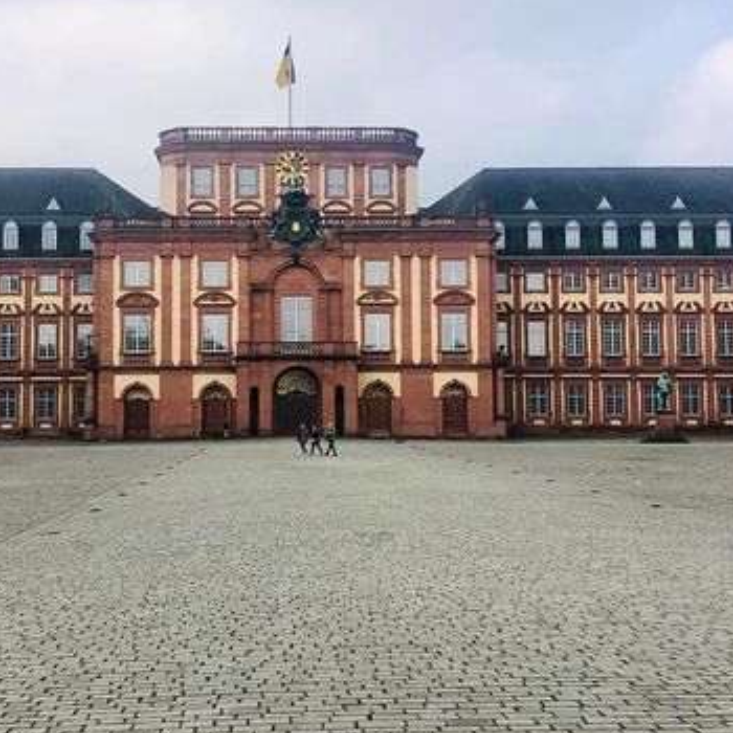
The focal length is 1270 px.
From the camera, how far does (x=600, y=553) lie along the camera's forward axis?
53.4ft

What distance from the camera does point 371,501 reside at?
25135 millimetres

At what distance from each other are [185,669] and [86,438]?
212 feet

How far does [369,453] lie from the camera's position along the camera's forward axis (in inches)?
2012

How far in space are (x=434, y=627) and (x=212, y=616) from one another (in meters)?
2.07

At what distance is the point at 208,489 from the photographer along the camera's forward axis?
95.4ft

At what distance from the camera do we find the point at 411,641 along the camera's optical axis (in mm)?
10398

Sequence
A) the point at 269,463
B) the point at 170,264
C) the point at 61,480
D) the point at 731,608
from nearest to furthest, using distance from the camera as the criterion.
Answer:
the point at 731,608
the point at 61,480
the point at 269,463
the point at 170,264

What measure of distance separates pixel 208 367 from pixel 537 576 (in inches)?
2369

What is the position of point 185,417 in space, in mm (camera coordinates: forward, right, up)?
(72924, -10449, -2942)

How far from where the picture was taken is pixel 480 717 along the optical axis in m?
7.98

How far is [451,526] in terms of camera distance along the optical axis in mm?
19904

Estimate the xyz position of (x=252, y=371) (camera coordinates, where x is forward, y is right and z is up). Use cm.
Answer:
(7290, -659, -29)

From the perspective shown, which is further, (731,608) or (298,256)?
(298,256)

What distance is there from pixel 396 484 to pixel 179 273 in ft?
148

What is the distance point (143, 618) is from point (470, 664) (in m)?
3.41

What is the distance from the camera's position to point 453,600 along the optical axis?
41.1ft

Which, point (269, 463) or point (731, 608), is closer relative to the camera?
point (731, 608)

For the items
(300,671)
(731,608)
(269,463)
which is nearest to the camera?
(300,671)

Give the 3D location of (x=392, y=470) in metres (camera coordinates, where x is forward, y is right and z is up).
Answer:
(37.31, 0.75, -3.02)

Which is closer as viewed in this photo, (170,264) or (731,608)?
(731,608)

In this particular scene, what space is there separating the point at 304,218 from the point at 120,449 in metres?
19.6

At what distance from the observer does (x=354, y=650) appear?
10062mm
